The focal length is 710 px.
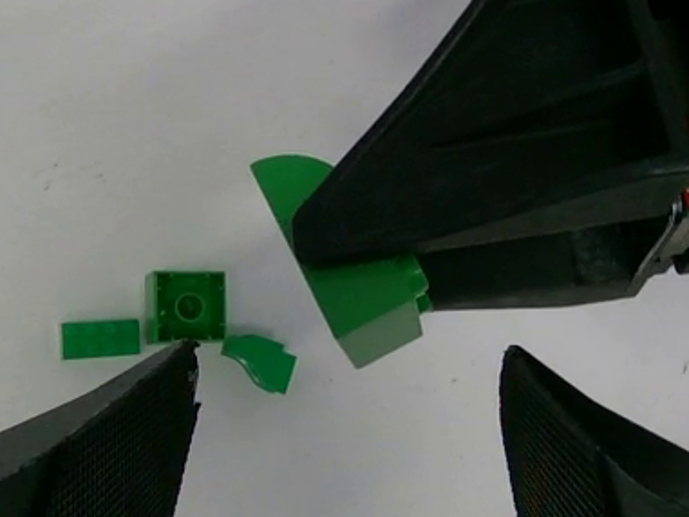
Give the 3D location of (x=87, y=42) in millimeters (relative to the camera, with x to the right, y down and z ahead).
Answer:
(-117, -98, 328)

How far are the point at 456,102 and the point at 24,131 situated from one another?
0.23 m

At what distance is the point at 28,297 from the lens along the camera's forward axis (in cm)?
30.3

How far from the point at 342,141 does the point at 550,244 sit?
0.21 meters

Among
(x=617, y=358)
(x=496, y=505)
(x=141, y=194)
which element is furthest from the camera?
(x=617, y=358)

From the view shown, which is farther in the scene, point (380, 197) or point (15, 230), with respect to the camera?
point (15, 230)

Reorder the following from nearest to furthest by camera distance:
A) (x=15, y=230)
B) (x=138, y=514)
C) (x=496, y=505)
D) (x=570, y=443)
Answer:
1. (x=570, y=443)
2. (x=138, y=514)
3. (x=15, y=230)
4. (x=496, y=505)

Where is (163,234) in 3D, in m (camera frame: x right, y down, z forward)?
(-0.083, -0.011, 0.332)

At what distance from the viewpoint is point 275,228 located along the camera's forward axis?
357mm

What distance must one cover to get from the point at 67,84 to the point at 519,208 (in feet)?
0.83

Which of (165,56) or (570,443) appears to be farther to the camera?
(165,56)

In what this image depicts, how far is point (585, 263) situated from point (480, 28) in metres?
0.07

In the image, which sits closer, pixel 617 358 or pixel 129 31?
pixel 129 31

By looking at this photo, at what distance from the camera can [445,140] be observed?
151 mm

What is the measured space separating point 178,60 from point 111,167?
2.50 inches

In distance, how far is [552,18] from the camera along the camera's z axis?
15.5cm

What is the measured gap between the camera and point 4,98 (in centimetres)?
30.9

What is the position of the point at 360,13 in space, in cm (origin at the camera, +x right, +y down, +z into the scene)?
(0.9, -13.7, 39.7)

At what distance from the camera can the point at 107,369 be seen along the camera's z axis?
12.30 inches

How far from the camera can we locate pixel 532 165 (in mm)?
145

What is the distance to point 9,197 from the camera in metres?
0.30

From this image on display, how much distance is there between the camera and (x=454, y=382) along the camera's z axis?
393mm

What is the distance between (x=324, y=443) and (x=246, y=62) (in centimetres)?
19.6
